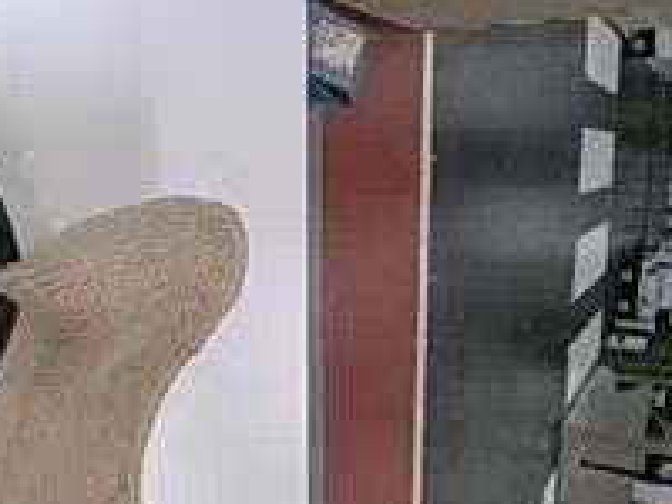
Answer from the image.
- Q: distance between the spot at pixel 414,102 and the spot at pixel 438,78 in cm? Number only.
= 27
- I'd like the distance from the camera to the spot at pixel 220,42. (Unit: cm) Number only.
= 39
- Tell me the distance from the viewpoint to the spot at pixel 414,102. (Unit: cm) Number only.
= 299
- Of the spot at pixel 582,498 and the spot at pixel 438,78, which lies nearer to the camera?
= spot at pixel 438,78
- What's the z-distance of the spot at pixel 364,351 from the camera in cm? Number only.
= 278
